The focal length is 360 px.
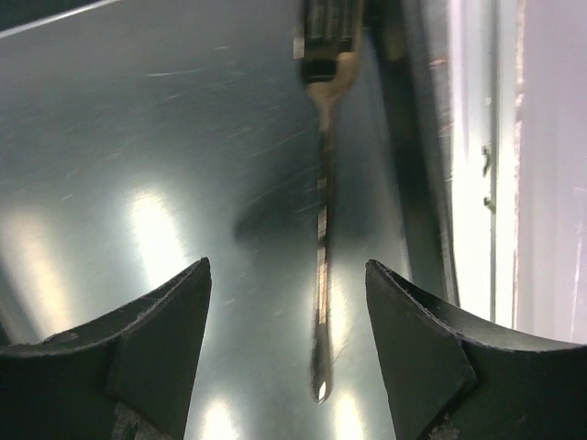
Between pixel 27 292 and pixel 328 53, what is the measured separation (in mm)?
189

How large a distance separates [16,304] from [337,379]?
0.17m

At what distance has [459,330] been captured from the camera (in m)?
0.08

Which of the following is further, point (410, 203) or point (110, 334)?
point (410, 203)

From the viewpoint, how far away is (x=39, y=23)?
0.480 feet

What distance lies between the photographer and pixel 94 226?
17.2 centimetres

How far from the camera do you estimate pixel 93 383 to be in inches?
2.43

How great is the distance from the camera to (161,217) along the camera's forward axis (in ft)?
0.56

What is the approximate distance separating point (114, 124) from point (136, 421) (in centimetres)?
12.6

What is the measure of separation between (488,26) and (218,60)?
11.0cm

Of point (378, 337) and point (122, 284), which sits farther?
point (122, 284)

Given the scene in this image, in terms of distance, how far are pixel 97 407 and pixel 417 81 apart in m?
0.14

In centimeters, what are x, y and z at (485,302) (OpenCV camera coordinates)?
(9.4, 4.0, 17.2)

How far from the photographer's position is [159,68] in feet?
0.49

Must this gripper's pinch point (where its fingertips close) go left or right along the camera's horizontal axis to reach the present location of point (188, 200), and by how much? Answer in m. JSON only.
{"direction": "left", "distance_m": 0.046}

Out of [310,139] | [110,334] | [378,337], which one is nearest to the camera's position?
[110,334]

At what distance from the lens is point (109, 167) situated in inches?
6.43

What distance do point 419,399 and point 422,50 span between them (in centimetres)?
11.3

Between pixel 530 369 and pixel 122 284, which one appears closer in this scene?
pixel 530 369

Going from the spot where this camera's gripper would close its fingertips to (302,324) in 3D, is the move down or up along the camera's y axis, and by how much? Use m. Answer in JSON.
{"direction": "down", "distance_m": 0.032}

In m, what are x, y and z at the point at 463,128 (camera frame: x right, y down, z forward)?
(0.071, -0.038, 0.148)

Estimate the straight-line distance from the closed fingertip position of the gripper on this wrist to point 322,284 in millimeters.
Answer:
33

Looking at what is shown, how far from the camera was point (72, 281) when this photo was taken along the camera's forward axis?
0.593 ft

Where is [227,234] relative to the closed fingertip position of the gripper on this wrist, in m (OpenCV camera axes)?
(-0.029, -0.014, 0.021)

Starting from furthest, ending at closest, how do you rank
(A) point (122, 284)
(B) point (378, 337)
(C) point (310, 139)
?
(A) point (122, 284)
(C) point (310, 139)
(B) point (378, 337)

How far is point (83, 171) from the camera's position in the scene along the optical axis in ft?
0.54

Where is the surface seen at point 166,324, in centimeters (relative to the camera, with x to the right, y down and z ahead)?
(-3.4, 2.8, 9.7)
